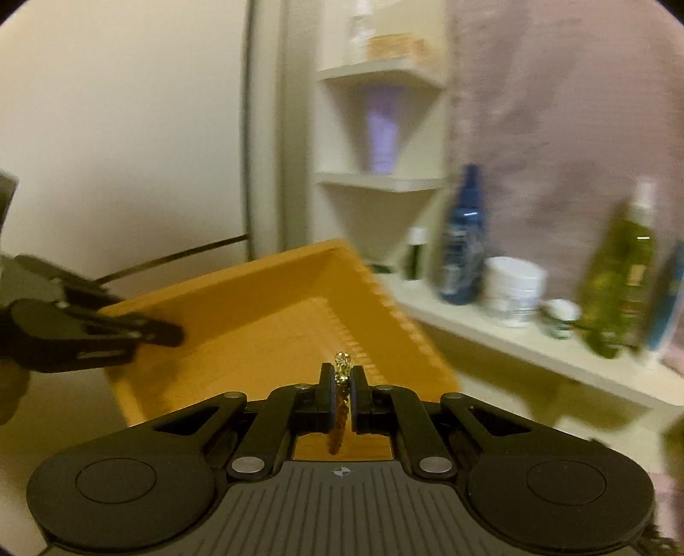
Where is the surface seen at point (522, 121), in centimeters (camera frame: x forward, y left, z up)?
(25.9, -19.0, 17.9)

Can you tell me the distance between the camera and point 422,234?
359 mm

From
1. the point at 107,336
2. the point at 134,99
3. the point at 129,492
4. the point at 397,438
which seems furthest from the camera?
the point at 134,99

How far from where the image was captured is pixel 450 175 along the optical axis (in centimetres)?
34.0

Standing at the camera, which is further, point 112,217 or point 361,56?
point 112,217

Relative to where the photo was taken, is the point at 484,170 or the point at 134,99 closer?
the point at 484,170

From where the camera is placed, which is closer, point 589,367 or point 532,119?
point 589,367

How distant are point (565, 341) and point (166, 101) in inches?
24.96

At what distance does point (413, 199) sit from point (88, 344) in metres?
0.380

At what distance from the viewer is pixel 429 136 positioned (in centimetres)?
35.0

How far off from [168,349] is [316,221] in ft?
0.783

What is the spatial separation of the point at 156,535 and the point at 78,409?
0.643m

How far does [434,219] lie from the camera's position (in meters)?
0.378

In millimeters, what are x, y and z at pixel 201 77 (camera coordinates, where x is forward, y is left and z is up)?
(416, 234, 365)

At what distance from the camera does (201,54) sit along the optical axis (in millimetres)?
397

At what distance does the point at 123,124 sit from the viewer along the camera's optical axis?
1.186 feet

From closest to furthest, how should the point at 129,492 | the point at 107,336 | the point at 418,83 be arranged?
the point at 129,492
the point at 107,336
the point at 418,83

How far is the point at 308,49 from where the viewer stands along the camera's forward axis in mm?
415

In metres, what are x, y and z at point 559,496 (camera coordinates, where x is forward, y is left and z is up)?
(0.039, -0.040, -0.036)

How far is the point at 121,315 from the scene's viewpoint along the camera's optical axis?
0.179 m

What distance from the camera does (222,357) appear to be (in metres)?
0.264

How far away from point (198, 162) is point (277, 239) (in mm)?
200

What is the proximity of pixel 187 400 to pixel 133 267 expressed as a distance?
339 mm
